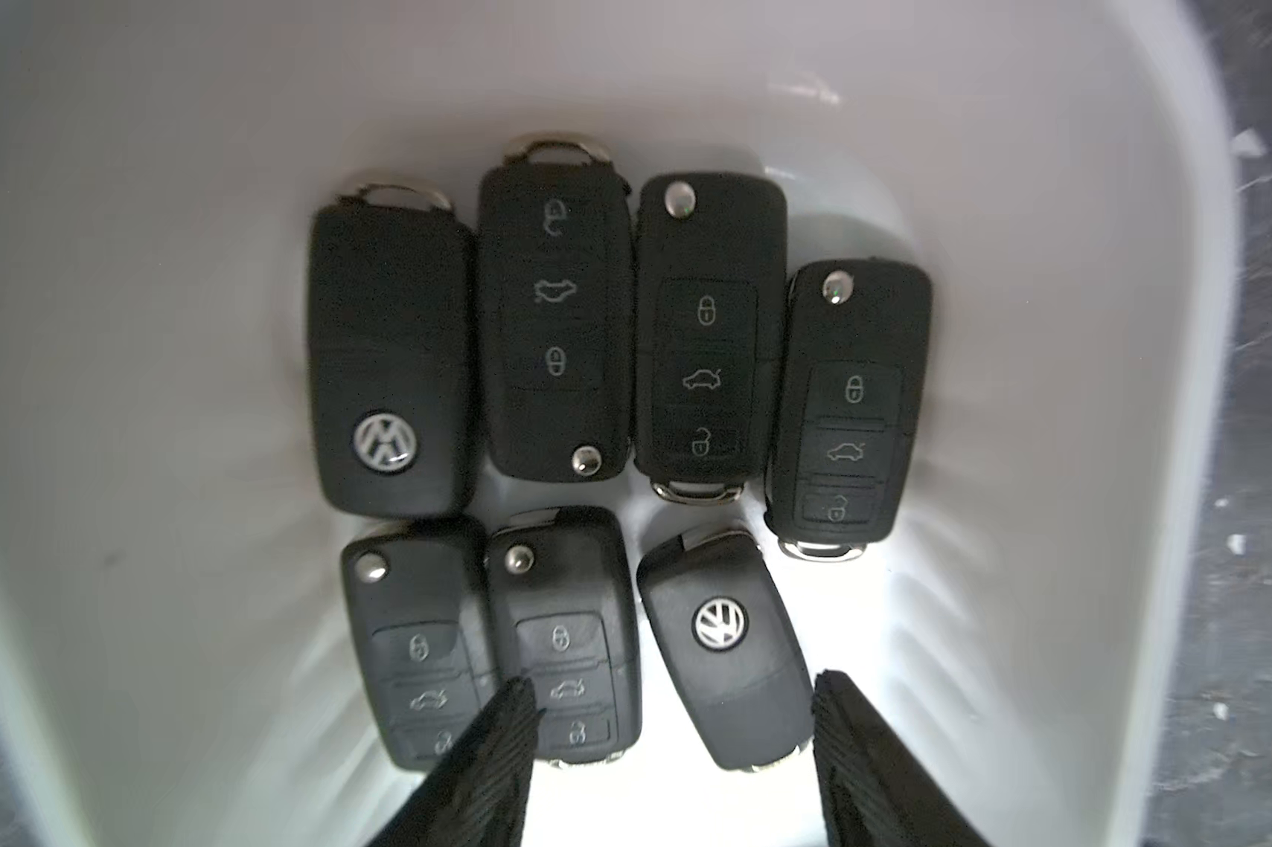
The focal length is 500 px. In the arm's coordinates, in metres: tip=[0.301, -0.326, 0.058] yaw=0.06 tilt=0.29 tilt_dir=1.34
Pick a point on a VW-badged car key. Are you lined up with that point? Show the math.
VW-badged car key: pixel (722, 657)
Going straight down, the gripper lands at: (666, 631)
Error right in the picture ≈ 0.014 m
Error up in the picture ≈ -0.008 m
Picture right, in the arm's axes = (cos(yaw), sin(yaw)) = (cos(0.06), sin(0.06)) = (0.998, 0.060)
Picture up, in the arm's axes = (-sin(yaw), cos(yaw)) = (-0.060, 0.998)
Move = error right × picture right + error up × picture up = 0.014 × (0.998, 0.060) + (-0.008) × (-0.060, 0.998) = (0.014, -0.007) m
New position = tip + move = (0.301, -0.326) + (0.014, -0.007) = (0.315, -0.333) m
Distance to move = √(0.014² + (-0.007)²) = 0.016 m
Lined up (within 0.02 m)? 0.016 < 0.02, so yes
